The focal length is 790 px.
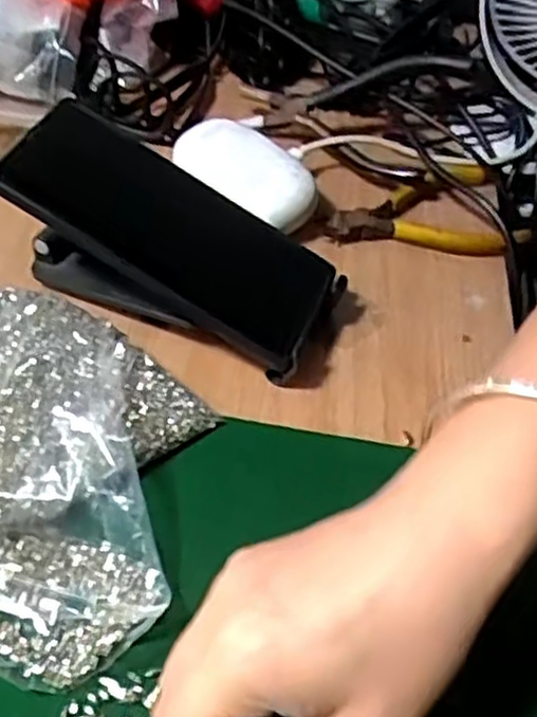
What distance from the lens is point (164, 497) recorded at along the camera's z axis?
328 millimetres

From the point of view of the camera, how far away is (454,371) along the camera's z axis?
40.2 centimetres

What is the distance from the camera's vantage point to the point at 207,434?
35.3 cm

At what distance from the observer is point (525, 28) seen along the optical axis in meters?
0.542

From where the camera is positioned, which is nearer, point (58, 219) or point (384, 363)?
point (58, 219)

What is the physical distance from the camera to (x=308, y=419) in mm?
371

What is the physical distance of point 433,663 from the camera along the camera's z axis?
0.714 ft

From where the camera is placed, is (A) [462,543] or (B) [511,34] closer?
(A) [462,543]

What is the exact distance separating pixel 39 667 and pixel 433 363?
238mm

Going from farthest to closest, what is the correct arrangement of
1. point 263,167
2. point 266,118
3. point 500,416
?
1. point 266,118
2. point 263,167
3. point 500,416

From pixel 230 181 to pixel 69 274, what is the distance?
0.112 meters

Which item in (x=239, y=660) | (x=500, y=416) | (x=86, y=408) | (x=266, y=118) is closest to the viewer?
(x=239, y=660)

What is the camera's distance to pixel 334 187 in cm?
51.0

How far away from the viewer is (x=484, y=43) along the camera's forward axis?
56.8cm

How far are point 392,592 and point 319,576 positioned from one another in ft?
0.067

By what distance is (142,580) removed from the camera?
29.7 cm

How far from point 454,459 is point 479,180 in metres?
0.310

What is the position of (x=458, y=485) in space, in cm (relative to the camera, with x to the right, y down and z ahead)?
(5.6, 3.8, 24.1)

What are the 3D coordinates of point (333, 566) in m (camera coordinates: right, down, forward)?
(0.018, 0.060, 0.228)

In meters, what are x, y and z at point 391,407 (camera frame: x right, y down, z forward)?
(0.058, 0.024, 0.382)

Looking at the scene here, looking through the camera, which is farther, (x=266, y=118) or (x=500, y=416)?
(x=266, y=118)

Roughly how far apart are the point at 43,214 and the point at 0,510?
137 millimetres

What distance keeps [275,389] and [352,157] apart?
19.7 centimetres
